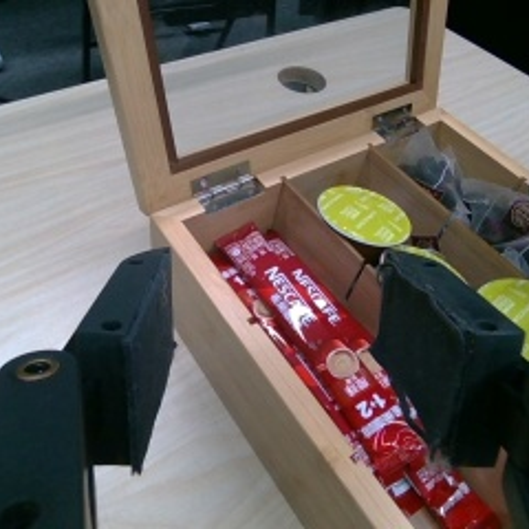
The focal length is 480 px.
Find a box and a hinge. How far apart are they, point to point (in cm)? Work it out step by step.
Box: pixel (252, 117), depth ≈ 27.1 cm
Hinge: pixel (223, 188), depth ≈ 26.5 cm
Difference across the image ≈ 4.4 cm
Depth difference = 27.1 - 26.5 = 0.6 cm
Total distance = √(difference across the image² + depth difference²) = √(4.4² + 0.6²) = 4.4 cm
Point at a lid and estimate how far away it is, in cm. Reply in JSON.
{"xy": [274, 95], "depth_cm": 27.5}
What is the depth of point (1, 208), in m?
0.34
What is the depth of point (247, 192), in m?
0.27
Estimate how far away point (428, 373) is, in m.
0.08
